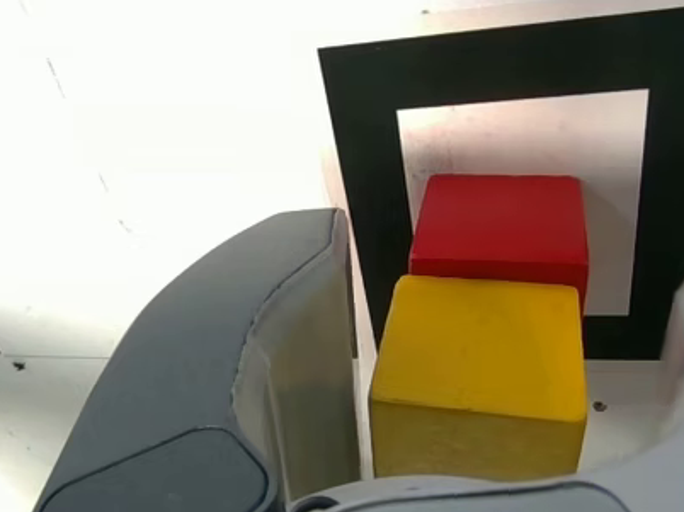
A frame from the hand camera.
The spot at column 378, row 97 has a depth from the camera of 17.5 cm.
Seen from the camera, of the spot at column 678, row 145 and the spot at column 176, row 507 the further one is the spot at column 678, row 145.
Of the spot at column 484, row 264 and the spot at column 582, row 170, nearest the camera position is the spot at column 484, row 264.
In this image, the depth of the spot at column 657, row 334 is roughly 19.9 cm.
The distance of the spot at column 678, row 145 from the spot at column 657, row 334 is about 6.2 cm.
The camera is separated from the spot at column 191, row 244 by 21.7 cm.
The segment joining the spot at column 176, row 507 and the spot at column 378, row 97 has a length of 13.0 cm.
